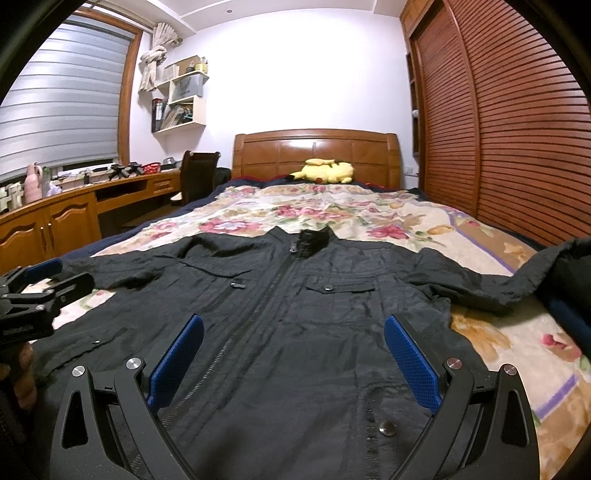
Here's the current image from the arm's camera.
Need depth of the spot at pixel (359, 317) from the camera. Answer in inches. 9.8in
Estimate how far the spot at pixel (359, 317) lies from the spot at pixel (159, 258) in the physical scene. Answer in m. 0.351m
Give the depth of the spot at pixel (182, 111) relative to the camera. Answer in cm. 142.9cm
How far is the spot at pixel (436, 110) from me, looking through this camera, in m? 0.791m
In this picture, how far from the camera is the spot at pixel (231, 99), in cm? 142.7cm
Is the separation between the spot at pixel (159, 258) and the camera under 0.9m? Yes
